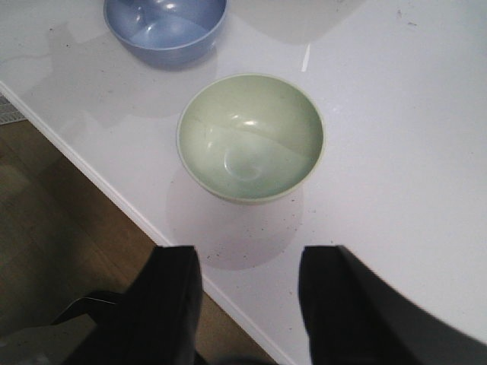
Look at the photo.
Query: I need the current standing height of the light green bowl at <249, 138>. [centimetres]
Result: 6.8 centimeters
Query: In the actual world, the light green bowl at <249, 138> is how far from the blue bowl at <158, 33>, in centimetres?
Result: 19.9 centimeters
